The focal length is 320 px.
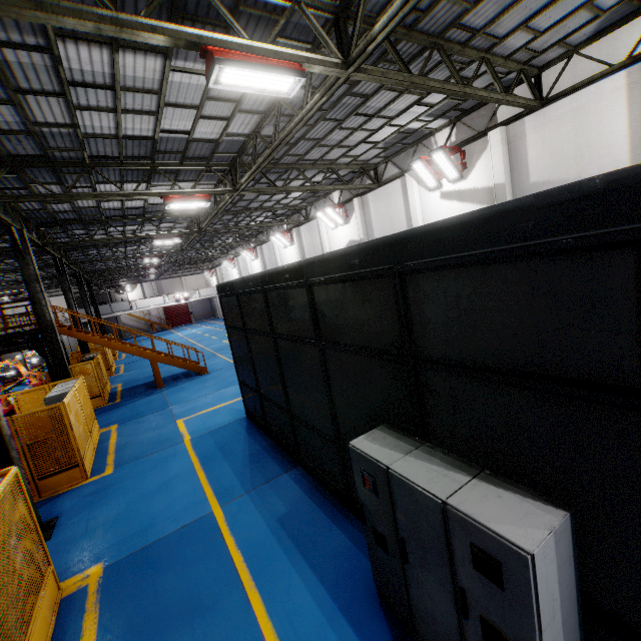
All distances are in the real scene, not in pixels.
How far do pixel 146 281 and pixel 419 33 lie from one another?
53.3 meters

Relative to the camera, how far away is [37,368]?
3347 centimetres

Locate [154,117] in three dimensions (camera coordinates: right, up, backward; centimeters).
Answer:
(-447, 547, -864)

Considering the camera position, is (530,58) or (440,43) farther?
(530,58)

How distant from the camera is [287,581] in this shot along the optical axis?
468 centimetres

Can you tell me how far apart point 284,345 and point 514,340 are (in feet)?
15.4

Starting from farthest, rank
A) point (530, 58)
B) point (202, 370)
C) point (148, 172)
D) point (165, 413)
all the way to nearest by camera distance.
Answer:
1. point (202, 370)
2. point (165, 413)
3. point (148, 172)
4. point (530, 58)

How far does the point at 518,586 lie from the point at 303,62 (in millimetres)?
7581

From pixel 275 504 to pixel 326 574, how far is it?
6.33ft

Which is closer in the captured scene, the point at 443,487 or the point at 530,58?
the point at 443,487

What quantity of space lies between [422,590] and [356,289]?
334 centimetres

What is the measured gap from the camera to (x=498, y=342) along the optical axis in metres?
2.70

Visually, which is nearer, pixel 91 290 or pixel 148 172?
pixel 148 172

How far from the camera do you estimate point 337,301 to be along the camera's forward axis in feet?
15.2

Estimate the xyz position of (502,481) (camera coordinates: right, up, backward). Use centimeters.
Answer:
(160, -142, -283)

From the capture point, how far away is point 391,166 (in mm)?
15656

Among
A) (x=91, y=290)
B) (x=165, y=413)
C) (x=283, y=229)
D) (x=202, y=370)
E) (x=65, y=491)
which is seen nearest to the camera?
(x=65, y=491)

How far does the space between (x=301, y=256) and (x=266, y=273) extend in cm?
1890

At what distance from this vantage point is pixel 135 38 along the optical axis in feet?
14.9

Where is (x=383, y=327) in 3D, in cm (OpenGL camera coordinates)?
(76, -8, -390)

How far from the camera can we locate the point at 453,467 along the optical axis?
3129 mm

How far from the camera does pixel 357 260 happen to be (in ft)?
12.9

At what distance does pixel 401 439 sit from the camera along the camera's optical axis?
149 inches
